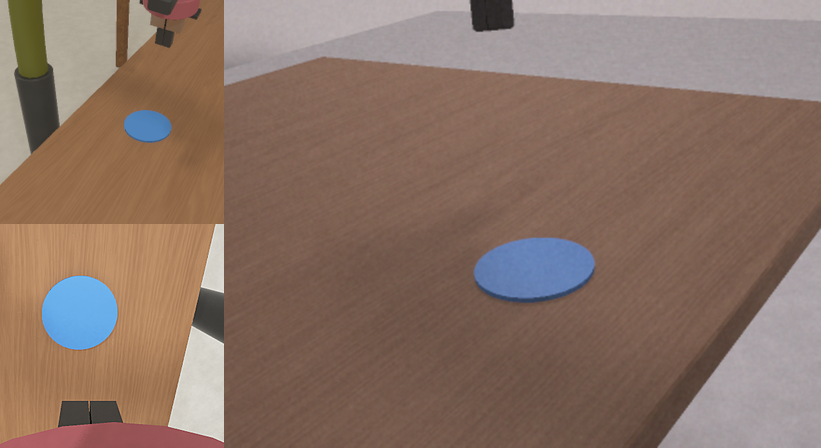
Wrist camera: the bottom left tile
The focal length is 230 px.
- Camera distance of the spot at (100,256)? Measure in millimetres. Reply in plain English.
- The camera's distance to the spot at (100,256) comes out to 259 mm.
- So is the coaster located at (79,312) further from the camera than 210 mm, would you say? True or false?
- true
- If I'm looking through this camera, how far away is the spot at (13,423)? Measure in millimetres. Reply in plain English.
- The spot at (13,423) has a depth from the camera of 310 mm.
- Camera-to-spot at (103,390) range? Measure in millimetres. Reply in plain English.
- The estimated depth of the spot at (103,390) from the camera is 324 mm.
